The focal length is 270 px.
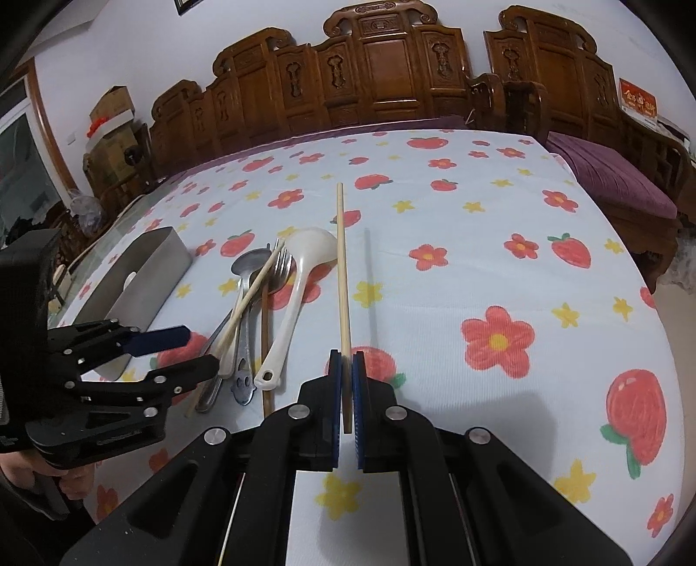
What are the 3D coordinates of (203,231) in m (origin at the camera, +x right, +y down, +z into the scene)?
(-0.226, -0.098, 0.373)

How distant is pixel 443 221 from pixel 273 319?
0.629 ft

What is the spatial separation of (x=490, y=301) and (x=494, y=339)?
0.034m

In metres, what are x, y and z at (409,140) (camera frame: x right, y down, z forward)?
(0.123, -0.301, 0.456)

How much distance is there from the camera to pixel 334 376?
0.099 m

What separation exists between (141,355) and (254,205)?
295 millimetres

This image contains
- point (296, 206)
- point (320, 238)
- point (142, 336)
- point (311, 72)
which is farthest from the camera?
point (311, 72)

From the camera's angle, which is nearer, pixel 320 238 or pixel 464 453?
pixel 464 453

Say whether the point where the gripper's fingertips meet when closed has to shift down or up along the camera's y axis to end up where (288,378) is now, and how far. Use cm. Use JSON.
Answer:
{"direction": "down", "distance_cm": 2.2}

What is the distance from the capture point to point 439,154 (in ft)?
1.256

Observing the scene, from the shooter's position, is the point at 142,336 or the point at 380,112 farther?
the point at 380,112

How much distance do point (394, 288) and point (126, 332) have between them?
0.708 ft

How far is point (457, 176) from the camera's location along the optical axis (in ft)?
1.049

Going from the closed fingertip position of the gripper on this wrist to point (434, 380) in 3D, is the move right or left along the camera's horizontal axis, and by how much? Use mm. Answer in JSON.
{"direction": "right", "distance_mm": 54}

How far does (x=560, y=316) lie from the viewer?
0.156 meters

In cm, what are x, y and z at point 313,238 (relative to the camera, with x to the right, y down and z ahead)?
(-3.0, -5.0, 24.1)

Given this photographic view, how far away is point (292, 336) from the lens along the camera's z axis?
0.659 feet

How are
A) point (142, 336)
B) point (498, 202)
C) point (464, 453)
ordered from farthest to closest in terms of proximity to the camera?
point (498, 202) → point (142, 336) → point (464, 453)

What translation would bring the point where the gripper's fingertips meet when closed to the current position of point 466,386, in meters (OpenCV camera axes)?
(0.073, 0.021, 0.016)

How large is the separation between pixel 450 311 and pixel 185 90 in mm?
1952

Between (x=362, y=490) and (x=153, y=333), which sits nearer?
(x=362, y=490)

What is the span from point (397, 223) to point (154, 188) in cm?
182.3

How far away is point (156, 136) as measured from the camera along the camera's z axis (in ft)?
4.441

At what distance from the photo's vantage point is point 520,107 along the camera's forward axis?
1.706 feet

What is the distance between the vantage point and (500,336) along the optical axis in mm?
162

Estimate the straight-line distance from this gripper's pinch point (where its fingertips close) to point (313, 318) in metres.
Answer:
0.085

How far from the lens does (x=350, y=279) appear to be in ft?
0.752
